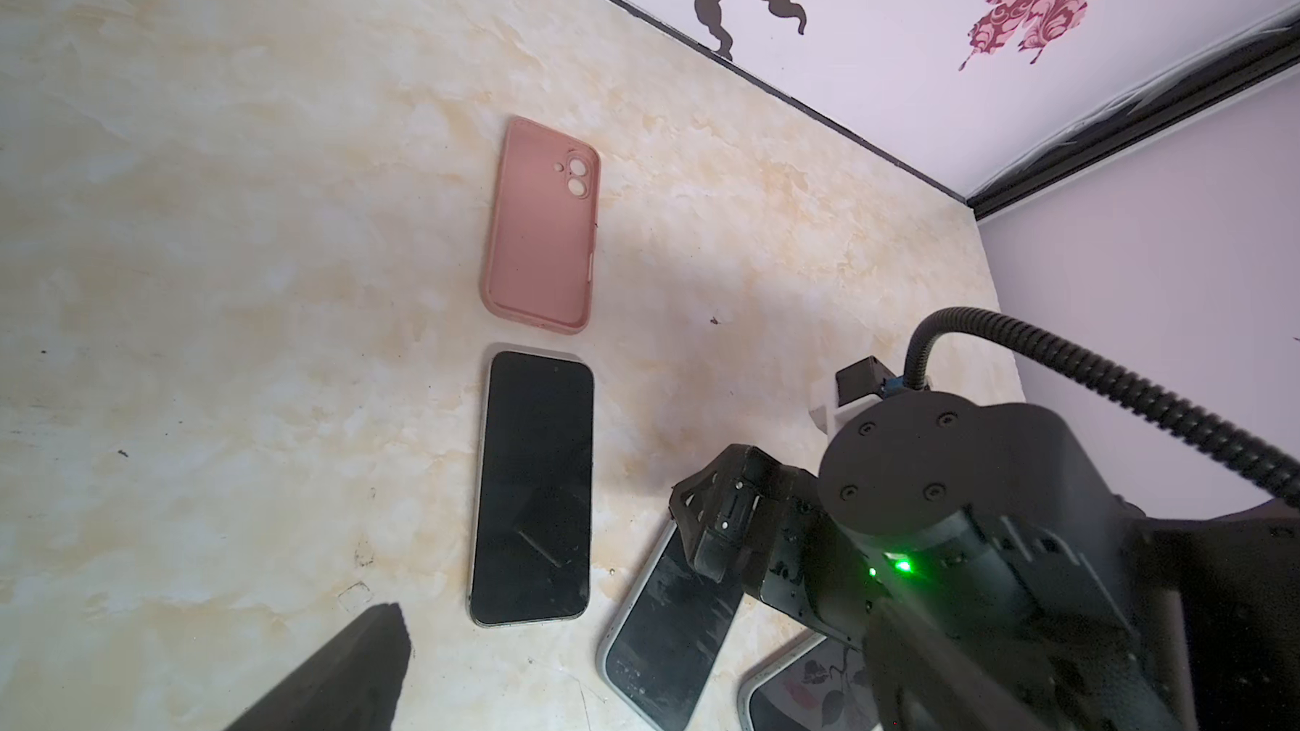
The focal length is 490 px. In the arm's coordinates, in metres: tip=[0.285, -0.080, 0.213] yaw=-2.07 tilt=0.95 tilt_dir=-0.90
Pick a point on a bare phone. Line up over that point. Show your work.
Bare phone: at (533, 487)
Where the gripper would land: (443, 593)
Gap right in the picture ≈ 0.043 m
Gap up in the picture ≈ 0.053 m
Picture right, in the arm's axes = (cos(yaw), sin(yaw)) = (cos(-2.07), sin(-2.07)) = (-0.479, -0.878)
Picture up, in the arm's axes = (-sin(yaw), cos(yaw)) = (0.878, -0.479)
Move = gap right × picture right + gap up × picture up = 0.043 × (-0.479, -0.878) + 0.053 × (0.878, -0.479) = (0.026, -0.063) m
New position = tip + move = (0.285, -0.080) + (0.026, -0.063) = (0.311, -0.143) m
Length of the move = √(0.026² + (-0.063)²) = 0.068 m
Lined up before the move (within 0.02 m)? 0.068 ≥ 0.02, so no
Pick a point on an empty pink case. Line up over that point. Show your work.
Empty pink case: at (540, 228)
Where the gripper would land: (443, 593)
Gap right in the picture ≈ 0.036 m
Gap up in the picture ≈ 0.226 m
Picture right, in the arm's axes = (cos(yaw), sin(yaw)) = (cos(-2.07), sin(-2.07)) = (-0.479, -0.878)
Picture up, in the arm's axes = (-sin(yaw), cos(yaw)) = (0.878, -0.479)
Move = gap right × picture right + gap up × picture up = 0.036 × (-0.479, -0.878) + 0.226 × (0.878, -0.479) = (0.181, -0.140) m
New position = tip + move = (0.285, -0.080) + (0.181, -0.140) = (0.466, -0.220) m
Length of the move = √(0.181² + (-0.140)²) = 0.229 m
Lined up before the move (within 0.02 m)? 0.229 ≥ 0.02, so no
